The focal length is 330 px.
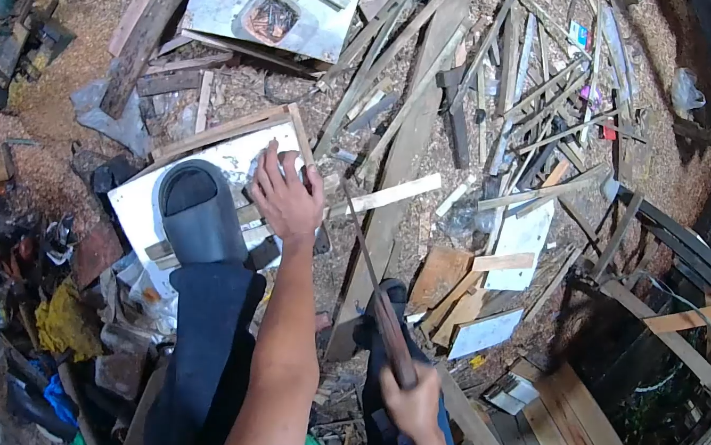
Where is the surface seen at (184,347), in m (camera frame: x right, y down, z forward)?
(-0.171, 0.128, 0.282)

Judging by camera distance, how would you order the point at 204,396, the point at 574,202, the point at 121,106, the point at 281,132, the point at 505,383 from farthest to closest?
the point at 505,383
the point at 574,202
the point at 121,106
the point at 281,132
the point at 204,396

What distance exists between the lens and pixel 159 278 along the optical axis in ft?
1.682

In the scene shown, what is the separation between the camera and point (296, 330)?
327 millimetres

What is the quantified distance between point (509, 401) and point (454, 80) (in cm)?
145.6

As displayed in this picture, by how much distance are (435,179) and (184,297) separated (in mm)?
415

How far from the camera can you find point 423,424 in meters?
0.327

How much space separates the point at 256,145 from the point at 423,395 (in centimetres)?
41.3

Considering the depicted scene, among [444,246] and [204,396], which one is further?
[444,246]

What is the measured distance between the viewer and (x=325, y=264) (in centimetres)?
95.8

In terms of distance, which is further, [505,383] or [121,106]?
[505,383]

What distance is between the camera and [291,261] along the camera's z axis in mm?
425

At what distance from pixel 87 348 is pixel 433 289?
1.160 metres

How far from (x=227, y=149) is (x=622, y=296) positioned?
1280 millimetres

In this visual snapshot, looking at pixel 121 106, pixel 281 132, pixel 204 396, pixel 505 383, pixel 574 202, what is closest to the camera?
pixel 204 396

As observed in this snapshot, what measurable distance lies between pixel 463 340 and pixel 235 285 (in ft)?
3.160

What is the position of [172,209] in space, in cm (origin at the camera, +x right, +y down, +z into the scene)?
(-26.3, -1.9, 42.3)

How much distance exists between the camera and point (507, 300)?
1.139m

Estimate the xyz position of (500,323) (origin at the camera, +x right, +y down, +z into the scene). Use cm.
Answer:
(57.5, 39.9, 116.1)

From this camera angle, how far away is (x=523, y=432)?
4.188 feet

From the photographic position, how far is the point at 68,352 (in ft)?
2.361

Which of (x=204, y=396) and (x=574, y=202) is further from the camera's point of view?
(x=574, y=202)

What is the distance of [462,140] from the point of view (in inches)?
33.37
